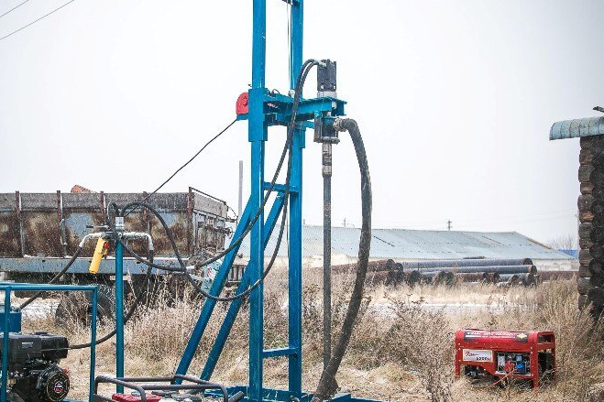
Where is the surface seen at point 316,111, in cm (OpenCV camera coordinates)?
(12, -74, 599)

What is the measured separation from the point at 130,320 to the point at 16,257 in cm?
308

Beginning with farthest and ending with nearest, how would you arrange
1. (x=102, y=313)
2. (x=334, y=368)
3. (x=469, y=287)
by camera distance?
(x=469, y=287)
(x=102, y=313)
(x=334, y=368)

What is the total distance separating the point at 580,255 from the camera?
33.4 ft

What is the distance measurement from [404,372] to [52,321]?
6.04 metres

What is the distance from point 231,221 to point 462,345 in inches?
277

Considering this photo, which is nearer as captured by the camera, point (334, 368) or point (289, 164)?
point (334, 368)

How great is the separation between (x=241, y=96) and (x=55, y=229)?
24.2 ft

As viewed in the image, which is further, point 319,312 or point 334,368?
point 319,312

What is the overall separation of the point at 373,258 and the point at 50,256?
28.4 meters

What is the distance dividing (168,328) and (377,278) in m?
16.2

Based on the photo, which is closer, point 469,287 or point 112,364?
point 112,364

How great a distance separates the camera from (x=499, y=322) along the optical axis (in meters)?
11.4

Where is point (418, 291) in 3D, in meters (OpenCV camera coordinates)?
(3.83, 3.00, 23.80)

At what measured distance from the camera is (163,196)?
39.6 ft

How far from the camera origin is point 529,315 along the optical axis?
12243 millimetres

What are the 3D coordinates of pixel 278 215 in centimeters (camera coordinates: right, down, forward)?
(-21, 13, 630)

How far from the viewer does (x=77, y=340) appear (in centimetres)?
973

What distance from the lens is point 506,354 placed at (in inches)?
291

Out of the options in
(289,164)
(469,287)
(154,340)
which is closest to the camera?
(289,164)

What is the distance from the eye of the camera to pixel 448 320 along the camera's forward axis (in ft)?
40.9

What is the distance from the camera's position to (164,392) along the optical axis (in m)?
5.21

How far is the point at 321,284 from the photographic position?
15770 mm
